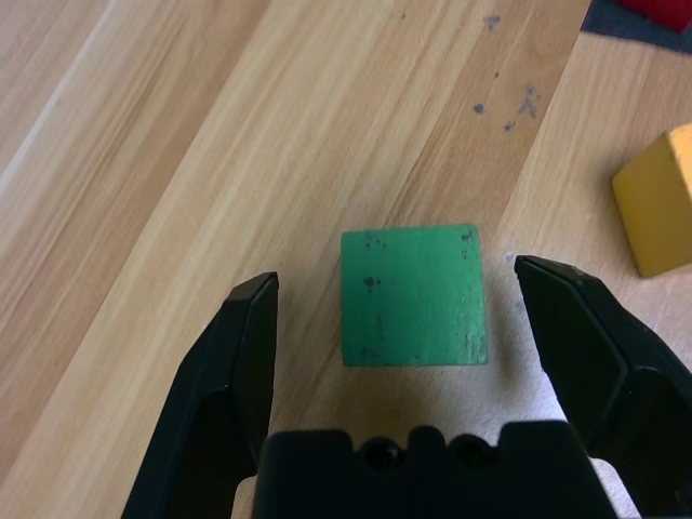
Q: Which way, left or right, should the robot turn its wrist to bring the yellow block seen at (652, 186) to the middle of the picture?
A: right
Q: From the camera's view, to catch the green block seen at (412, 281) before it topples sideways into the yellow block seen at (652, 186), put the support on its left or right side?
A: right
